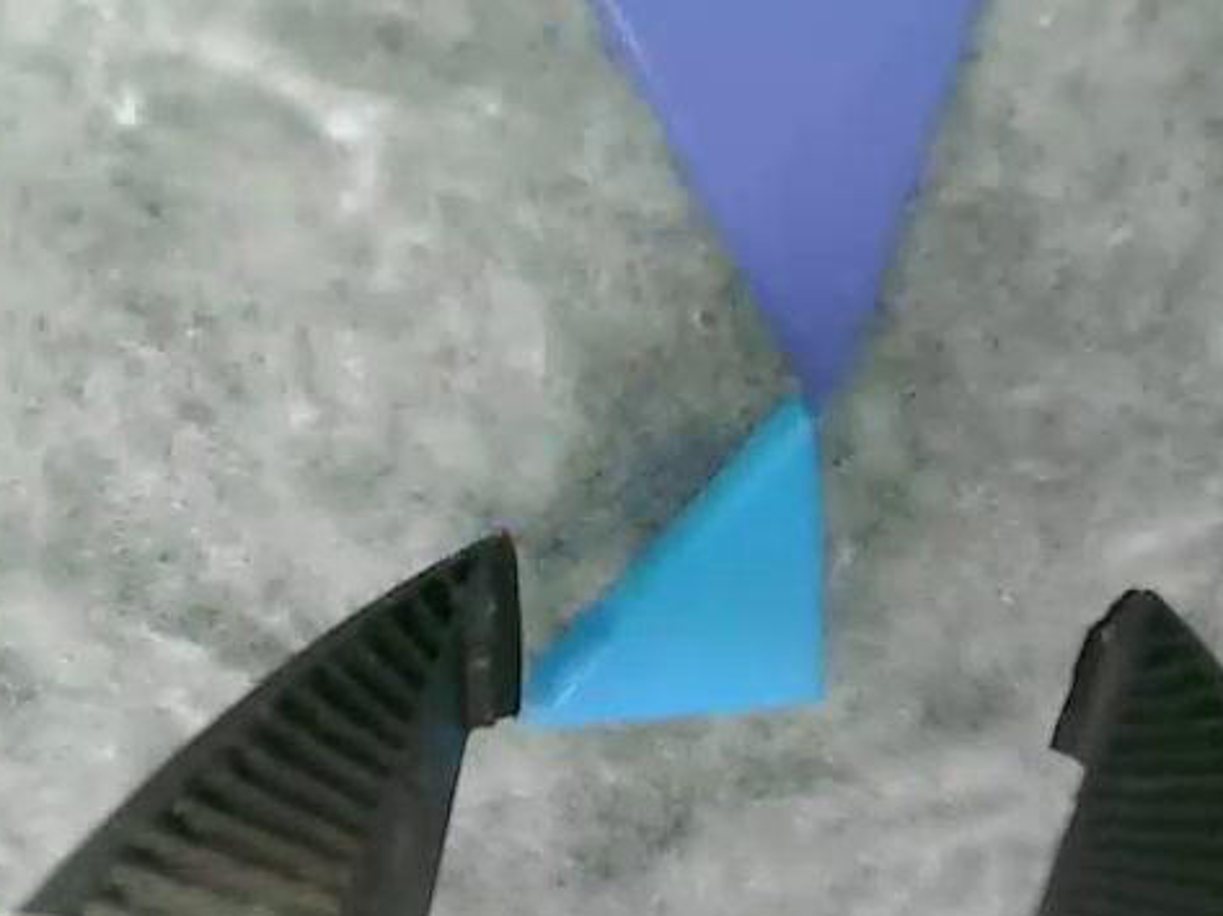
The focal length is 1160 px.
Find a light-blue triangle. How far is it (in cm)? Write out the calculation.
Location: (727, 614)
Edges: (653, 549), (809, 699)
Size in pixels = sqrt((809 - 653)^2 + (699 - 549)^2) = 216 px
True size: about 2.4 cm
Depth = focal length * true size / size in pixels = 1160 * 2.4 / 216 = 12.9 cm
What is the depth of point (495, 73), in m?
0.109
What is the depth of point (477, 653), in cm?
11.8
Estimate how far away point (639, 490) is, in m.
0.124
